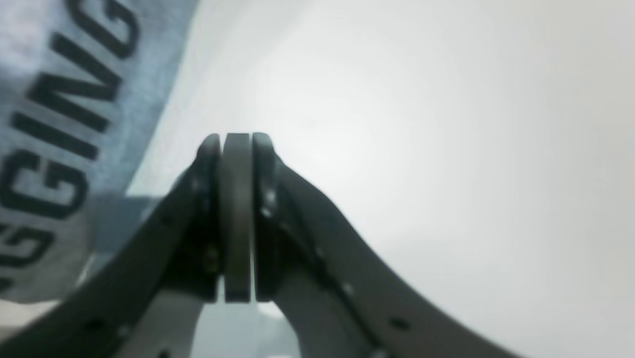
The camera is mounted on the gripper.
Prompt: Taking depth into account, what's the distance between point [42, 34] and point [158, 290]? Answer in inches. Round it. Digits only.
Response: 3

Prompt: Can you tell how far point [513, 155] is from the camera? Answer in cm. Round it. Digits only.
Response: 19

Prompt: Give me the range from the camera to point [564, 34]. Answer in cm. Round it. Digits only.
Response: 19

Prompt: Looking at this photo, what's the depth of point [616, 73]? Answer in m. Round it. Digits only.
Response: 0.19

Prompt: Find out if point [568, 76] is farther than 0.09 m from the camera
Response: yes

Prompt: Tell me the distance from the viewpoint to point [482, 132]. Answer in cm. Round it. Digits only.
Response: 18

